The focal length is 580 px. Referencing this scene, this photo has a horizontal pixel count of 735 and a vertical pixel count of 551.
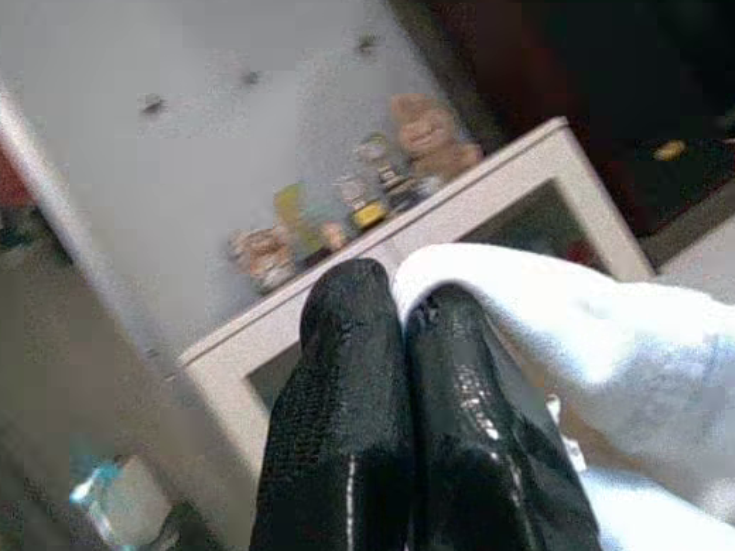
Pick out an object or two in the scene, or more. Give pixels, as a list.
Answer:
- white cloth (554, 335)

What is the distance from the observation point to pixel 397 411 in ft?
0.212

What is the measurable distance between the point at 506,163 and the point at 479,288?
3.059 ft

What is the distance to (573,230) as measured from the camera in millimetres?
1013

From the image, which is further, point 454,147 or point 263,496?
point 454,147

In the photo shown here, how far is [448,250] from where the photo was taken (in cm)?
10.0

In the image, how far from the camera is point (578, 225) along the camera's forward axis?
3.284 ft

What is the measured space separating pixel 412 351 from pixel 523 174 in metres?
0.958

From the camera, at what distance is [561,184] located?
98.9 centimetres

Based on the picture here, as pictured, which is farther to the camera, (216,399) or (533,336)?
(216,399)

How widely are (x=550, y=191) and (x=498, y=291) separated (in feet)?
3.141

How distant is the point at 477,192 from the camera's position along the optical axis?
3.185ft

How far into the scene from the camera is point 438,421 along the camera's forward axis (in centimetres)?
6.4

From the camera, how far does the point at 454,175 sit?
121.2cm

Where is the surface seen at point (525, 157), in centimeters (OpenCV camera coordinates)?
(26.8, -20.2, 98.1)

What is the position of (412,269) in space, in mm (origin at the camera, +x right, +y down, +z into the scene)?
(7, -1, 94)

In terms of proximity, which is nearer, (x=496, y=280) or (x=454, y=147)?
(x=496, y=280)

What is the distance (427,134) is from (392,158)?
3.60 inches
